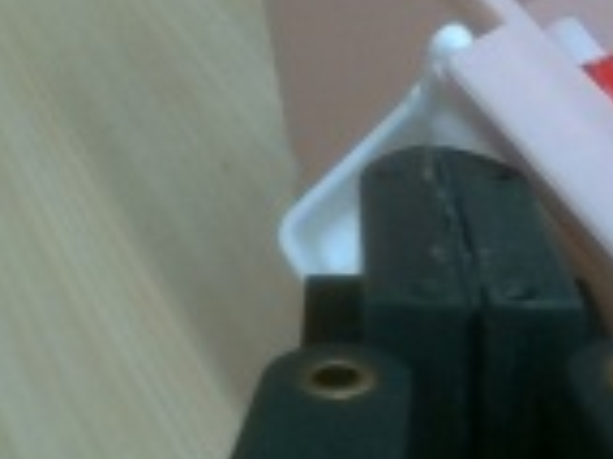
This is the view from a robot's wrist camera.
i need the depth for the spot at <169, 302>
227mm
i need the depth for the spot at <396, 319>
74mm
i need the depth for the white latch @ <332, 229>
96mm
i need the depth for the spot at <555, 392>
70mm
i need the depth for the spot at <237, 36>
265mm
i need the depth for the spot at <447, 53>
83mm
